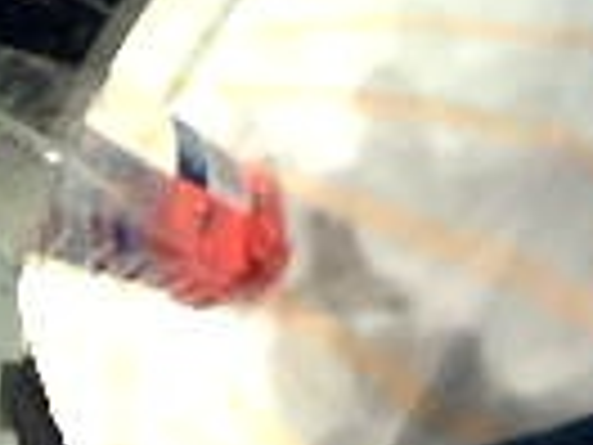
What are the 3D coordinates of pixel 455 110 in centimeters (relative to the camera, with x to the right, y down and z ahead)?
(8.3, -6.0, 16.8)

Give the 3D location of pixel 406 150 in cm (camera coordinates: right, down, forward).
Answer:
(5.8, -3.9, 17.8)

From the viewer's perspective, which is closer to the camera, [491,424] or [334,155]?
[491,424]

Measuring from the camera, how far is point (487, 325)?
12.8cm

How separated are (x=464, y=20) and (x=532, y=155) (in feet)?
0.33

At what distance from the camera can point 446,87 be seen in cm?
17.5

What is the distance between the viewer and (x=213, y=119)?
28.8cm

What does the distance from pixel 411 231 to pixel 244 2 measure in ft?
1.06

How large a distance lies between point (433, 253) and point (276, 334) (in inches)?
3.74

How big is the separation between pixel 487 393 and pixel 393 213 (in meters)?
0.09

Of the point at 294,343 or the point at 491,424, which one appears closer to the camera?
the point at 491,424

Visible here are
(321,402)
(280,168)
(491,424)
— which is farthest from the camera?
(280,168)

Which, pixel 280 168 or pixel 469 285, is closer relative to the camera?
pixel 469 285

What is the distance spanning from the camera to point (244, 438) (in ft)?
0.56

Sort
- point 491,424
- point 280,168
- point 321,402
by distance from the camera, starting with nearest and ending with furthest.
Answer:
1. point 491,424
2. point 321,402
3. point 280,168

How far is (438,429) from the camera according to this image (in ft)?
0.40

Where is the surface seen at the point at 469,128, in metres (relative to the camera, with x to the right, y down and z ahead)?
(0.086, -0.049, 0.161)

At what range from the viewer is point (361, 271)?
0.560ft

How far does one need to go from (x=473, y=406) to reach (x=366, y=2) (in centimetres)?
26.4

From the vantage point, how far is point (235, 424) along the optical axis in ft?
0.58

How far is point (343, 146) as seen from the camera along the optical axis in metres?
0.20

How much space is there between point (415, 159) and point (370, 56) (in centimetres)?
8.7

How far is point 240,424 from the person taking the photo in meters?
0.18
